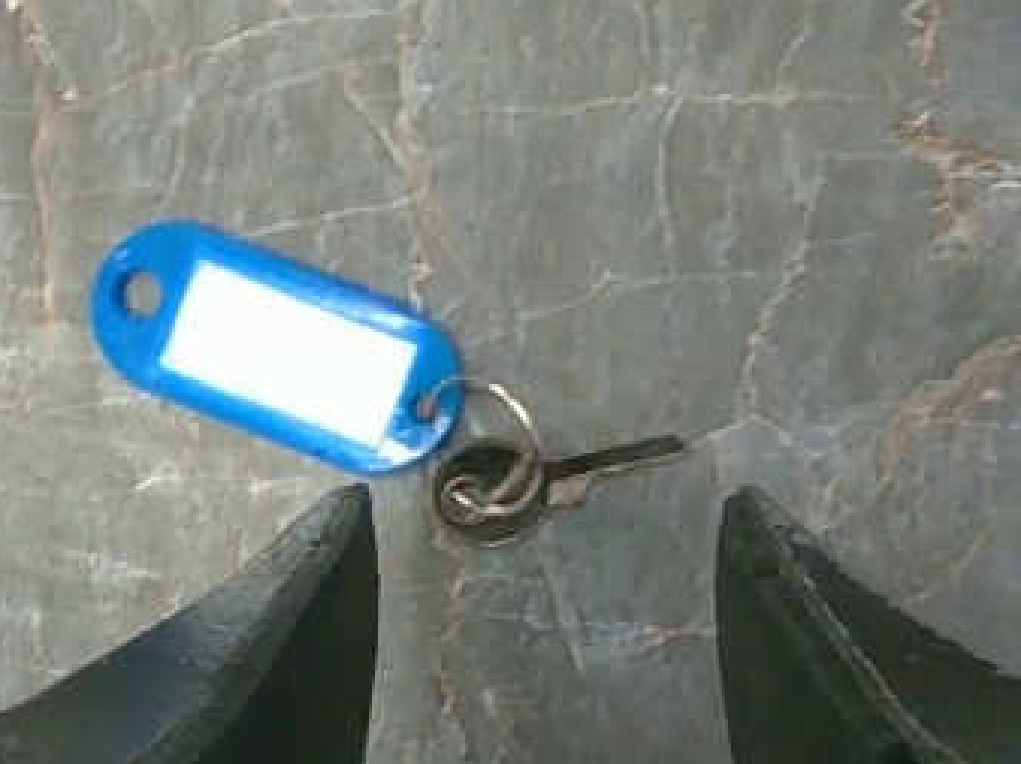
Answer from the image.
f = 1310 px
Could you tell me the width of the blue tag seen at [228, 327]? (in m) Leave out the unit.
0.022

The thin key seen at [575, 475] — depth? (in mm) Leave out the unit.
167

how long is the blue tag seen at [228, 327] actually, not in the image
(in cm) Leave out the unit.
4.9

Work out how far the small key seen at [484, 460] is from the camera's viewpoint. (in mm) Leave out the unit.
167

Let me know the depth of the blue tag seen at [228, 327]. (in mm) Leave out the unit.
163

